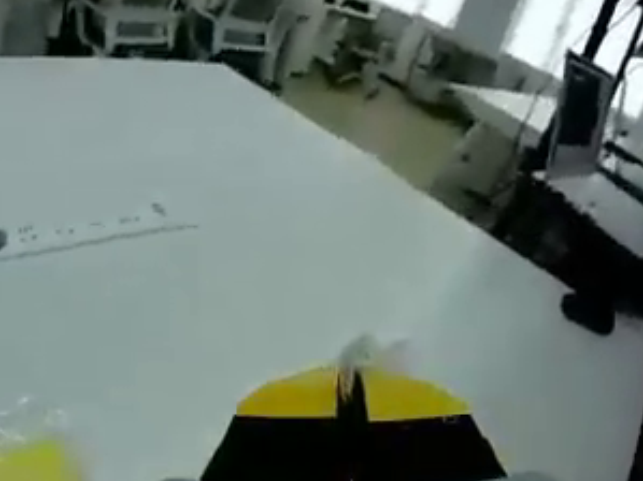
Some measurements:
Which is at less depth: point (555, 76) or point (162, 44)?
[A] point (555, 76)
[B] point (162, 44)

[B] point (162, 44)

Depth check: which is nearer the camera, point (177, 424) or point (321, 33)?
[A] point (177, 424)
[B] point (321, 33)

[A] point (177, 424)

Depth of point (11, 101) from the viewer?
[A] 0.61 m
[B] 1.16 m

[A] 0.61 m

Does the camera see point (381, 394) at a greater distance than point (358, 39)?
[A] Yes
[B] No

[B] No

